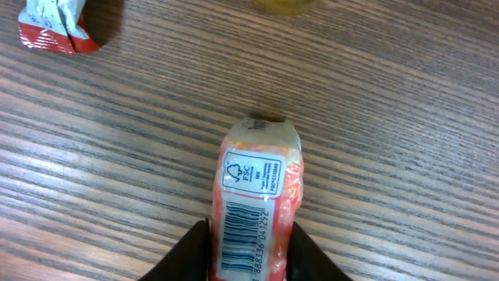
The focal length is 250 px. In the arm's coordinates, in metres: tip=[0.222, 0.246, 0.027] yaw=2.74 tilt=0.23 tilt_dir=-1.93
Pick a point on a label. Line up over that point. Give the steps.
Label: at (253, 172)
Where the gripper would land: (246, 232)
Error right in the image ≈ 0.002 m
Error up in the image ≈ 0.028 m
Image right, in the arm's axes = (cos(yaw), sin(yaw)) = (cos(2.74), sin(2.74)) = (-0.920, 0.391)
Image up, in the arm's axes = (-sin(yaw), cos(yaw)) = (-0.391, -0.920)
Move = error right × image right + error up × image up = 0.002 × (-0.920, 0.391) + 0.028 × (-0.391, -0.920) = (-0.013, -0.025) m
New position = tip + move = (0.222, 0.246) + (-0.013, -0.025) = (0.209, 0.221) m
Distance to move = √((-0.013)² + (-0.025)²) = 0.028 m
Lined up already (within 0.02 m)? 0.028 ≥ 0.02, so no
